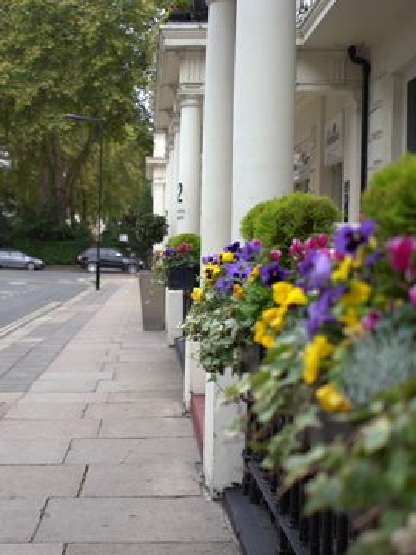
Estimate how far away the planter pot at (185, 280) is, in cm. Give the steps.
Edges: (167, 276), (197, 276)
Actual size ≈ 32.7 cm
Size in the image = 197 − 167 = 30 px
Focal length ≈ 890 px
Depth = focal length × actual size / size in the image = 890 × 32.7 / 30 = 970.1 cm
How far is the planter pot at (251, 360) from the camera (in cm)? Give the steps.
Edges: (251, 344), (251, 372)
Actual size ≈ 10.0 cm
Size in the image = 372 − 344 = 28 px
Depth = focal length × actual size / size in the image = 890 × 10.0 / 28 = 317.9 cm
